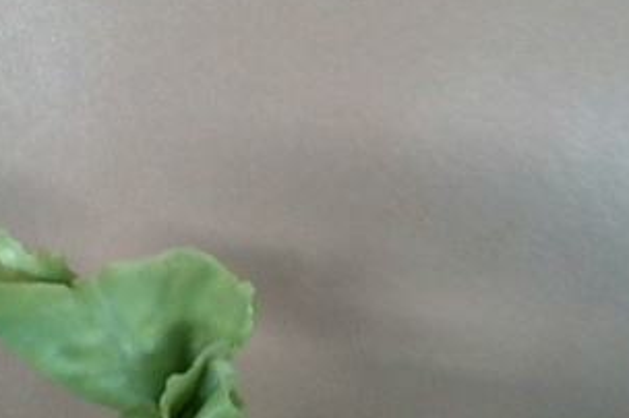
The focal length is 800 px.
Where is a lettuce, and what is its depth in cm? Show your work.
Location: (114, 350)
Edges: (93, 400), (218, 263)
Apparent span = √((218 - 93)² + (400 - 263)²) = 185 px
Physical span ≈ 3.5 cm
Depth = focal length × physical span / apparent span = 800 × 3.5 / 185 = 15.1 cm
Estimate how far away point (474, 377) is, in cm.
25.6
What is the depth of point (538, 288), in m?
0.25
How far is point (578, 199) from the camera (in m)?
0.25
